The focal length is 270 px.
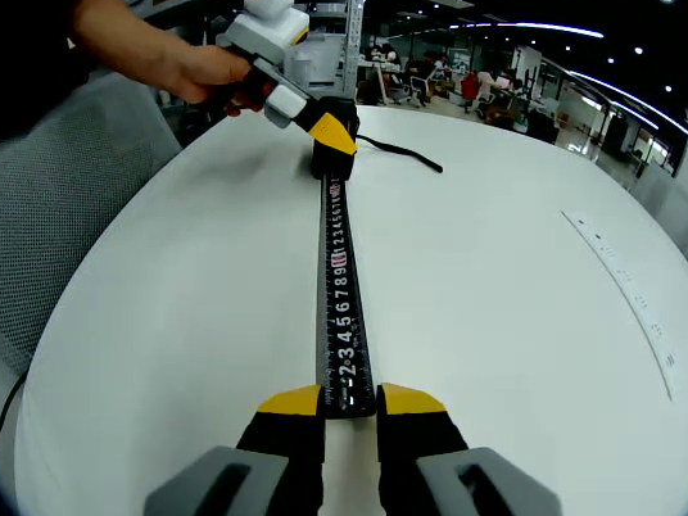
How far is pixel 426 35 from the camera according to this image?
3.95m

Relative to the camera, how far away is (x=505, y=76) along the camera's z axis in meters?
3.71

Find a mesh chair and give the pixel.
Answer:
[30,275]

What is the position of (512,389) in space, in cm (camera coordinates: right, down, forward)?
(10.2, 8.0, 12.8)

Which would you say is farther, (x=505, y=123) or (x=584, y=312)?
(x=505, y=123)

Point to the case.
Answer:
(335, 153)

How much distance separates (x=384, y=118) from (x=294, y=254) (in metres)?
0.45

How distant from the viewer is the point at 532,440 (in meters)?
0.10

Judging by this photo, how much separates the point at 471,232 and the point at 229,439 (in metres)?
0.25

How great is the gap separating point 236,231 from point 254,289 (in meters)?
0.07

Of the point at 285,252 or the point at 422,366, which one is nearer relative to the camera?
the point at 422,366

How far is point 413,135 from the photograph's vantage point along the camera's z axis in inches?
17.75

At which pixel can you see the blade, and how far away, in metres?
(340, 302), 0.161 metres

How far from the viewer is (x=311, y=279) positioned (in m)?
0.19

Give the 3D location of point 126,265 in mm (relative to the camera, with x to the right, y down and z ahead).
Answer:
(-195, 6, 186)

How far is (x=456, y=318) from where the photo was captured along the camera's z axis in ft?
0.55

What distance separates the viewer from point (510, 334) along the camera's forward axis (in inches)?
6.20

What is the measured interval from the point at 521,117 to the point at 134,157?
528.9 centimetres

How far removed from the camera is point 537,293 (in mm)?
186
